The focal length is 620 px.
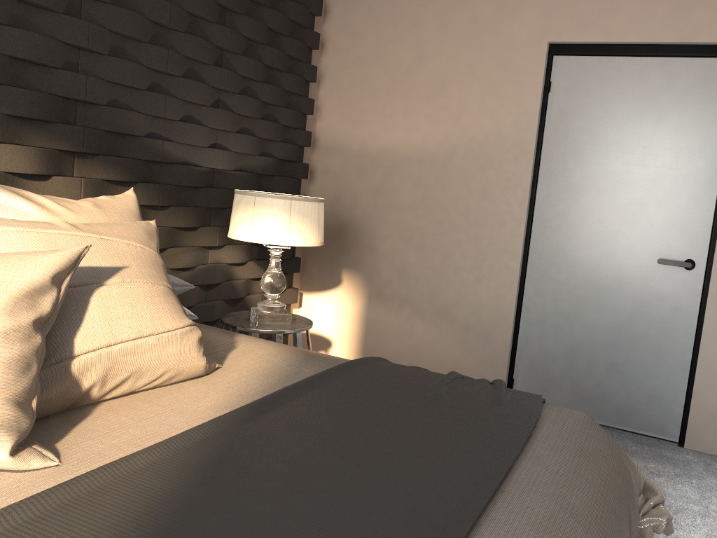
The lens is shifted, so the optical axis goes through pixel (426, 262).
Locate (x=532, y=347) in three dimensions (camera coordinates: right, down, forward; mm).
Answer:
(622, 493, 3609)

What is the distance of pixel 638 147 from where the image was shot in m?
3.32

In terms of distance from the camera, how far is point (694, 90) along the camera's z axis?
320 cm

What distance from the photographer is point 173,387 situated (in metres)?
1.57

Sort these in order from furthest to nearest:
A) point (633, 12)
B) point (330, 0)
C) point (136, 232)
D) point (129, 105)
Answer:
point (330, 0)
point (633, 12)
point (129, 105)
point (136, 232)

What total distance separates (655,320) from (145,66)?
279 cm

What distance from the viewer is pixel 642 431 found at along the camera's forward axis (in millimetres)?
3396

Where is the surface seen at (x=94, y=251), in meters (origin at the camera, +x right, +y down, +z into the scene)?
(-0.80, -0.03, 1.48)

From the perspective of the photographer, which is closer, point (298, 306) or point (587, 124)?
point (587, 124)

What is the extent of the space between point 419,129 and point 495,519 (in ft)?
9.54

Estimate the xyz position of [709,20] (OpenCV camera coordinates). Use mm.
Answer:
(1429, -1219, 3103)

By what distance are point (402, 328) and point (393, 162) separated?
3.41 ft

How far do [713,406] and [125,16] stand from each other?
3.30 meters

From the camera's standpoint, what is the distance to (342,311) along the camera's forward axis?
404 centimetres

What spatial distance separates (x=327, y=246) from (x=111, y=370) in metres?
2.68

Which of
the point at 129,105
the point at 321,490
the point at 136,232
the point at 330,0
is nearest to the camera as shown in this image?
the point at 321,490

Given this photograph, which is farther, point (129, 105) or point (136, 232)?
point (129, 105)

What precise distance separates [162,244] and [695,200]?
2.67 metres

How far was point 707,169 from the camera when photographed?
3.19 metres

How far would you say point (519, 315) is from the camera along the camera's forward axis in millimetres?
3618

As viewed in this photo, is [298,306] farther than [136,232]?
Yes

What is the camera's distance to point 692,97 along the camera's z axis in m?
3.20

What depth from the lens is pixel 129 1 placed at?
8.38ft
